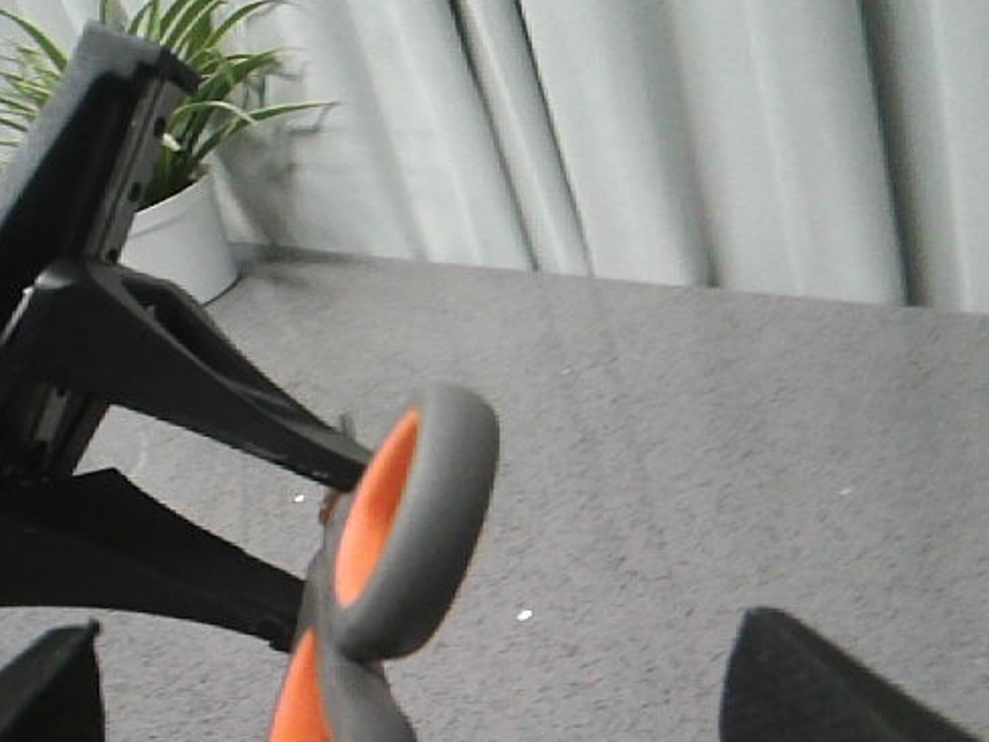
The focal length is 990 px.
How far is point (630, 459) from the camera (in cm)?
62.2
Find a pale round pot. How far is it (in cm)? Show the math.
Location: (176, 243)
Endpoints: (158, 205), (212, 298)
Size in the image = sqrt((212 - 158)**2 + (298 - 205)**2) = 108 px
Actual size ~ 12.3 cm
Depth = focal length * actual size / size in the image = 990 * 12.3 / 108 = 112.8 cm
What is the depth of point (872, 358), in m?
0.62
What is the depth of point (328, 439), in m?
0.21
